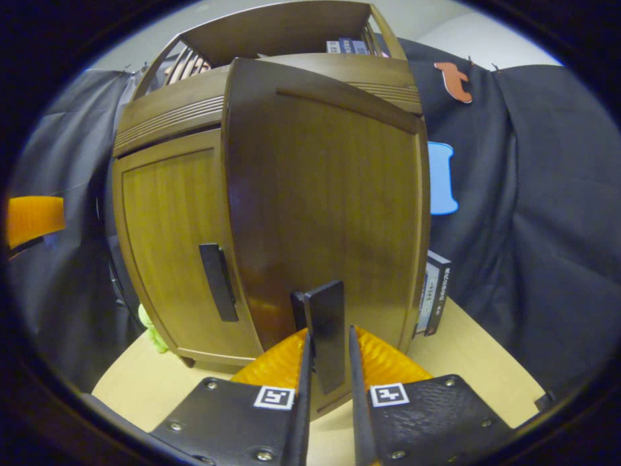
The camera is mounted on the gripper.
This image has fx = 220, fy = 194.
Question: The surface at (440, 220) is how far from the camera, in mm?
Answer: 731 millimeters.

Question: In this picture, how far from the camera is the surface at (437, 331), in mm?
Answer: 517 millimeters.

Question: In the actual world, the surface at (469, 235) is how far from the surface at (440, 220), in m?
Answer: 0.169 meters.

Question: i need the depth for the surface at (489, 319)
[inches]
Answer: 29.6 inches.

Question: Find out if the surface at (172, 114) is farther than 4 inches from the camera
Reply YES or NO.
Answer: YES.

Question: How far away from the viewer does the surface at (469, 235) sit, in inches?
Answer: 28.3 inches.

